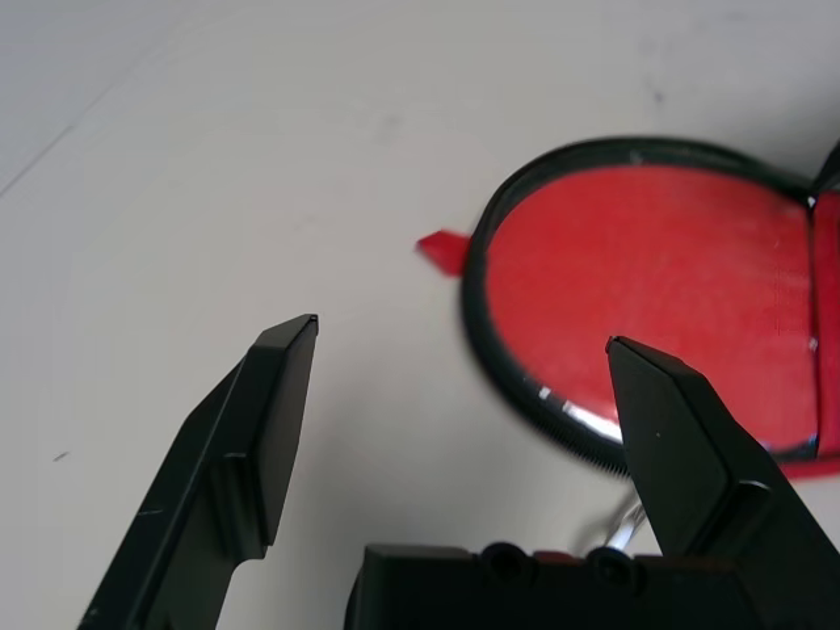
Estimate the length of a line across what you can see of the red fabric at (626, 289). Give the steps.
Real size ≈ 14.6 cm
Edge pixels: (487, 264), (811, 323)
Apparent size = √((811 − 487)² + (323 − 264)²) = 329 px
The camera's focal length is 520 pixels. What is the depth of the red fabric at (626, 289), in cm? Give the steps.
Distance = focal length × real size / apparent size = 520 × 14.6 / 329 = 23.1 cm
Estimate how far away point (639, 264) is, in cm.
25.1
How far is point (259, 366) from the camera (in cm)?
9.8
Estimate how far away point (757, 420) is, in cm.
21.0
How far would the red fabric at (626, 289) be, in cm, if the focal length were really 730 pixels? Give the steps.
Distance = focal length × real size / apparent size = 730 × 14.6 / 329 = 32.4 cm
